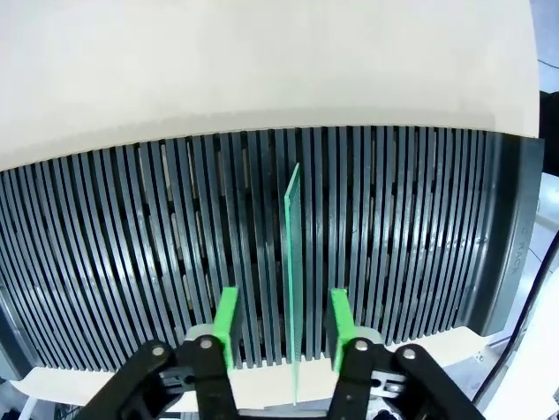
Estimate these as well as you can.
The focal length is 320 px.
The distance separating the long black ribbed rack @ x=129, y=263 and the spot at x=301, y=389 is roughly 20 centimeters.
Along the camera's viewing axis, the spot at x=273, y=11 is 18 centimeters out.
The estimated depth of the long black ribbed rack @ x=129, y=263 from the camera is 19 centimeters.
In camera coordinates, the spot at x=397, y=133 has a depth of 19 centimeters.
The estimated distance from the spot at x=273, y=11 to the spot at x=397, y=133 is 11 centimeters.
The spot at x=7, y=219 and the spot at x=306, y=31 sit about 24 centimeters from each other.
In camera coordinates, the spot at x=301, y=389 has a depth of 27 centimeters.
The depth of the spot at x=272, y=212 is 20 centimeters.
